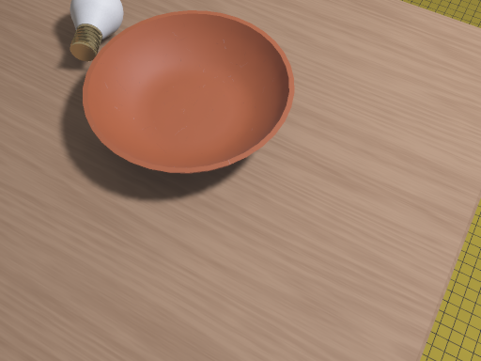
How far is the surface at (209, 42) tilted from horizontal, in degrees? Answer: 44
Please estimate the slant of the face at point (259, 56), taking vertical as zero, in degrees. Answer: 39
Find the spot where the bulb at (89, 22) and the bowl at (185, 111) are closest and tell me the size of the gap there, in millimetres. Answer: 13
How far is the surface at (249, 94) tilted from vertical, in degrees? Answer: 65
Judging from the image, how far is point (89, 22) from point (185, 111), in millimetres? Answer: 85
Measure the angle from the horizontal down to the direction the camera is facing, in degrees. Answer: 59
